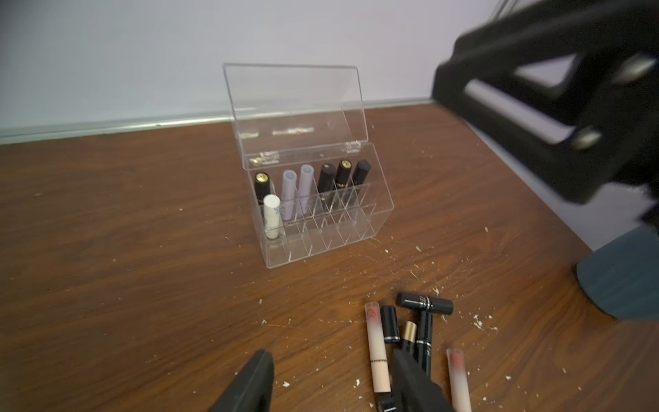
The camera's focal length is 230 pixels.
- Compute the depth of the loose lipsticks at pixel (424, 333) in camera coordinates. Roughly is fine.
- 295 millimeters
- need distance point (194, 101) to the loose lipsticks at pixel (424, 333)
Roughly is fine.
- 525 millimeters
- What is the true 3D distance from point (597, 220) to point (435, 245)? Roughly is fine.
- 393 millimeters
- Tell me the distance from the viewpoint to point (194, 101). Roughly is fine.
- 432 millimeters
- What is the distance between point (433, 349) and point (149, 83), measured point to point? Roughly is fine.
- 578 millimeters
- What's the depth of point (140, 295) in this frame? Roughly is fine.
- 264 millimeters
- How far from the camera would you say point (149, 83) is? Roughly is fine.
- 384 millimeters
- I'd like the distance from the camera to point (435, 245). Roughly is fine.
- 396 millimeters
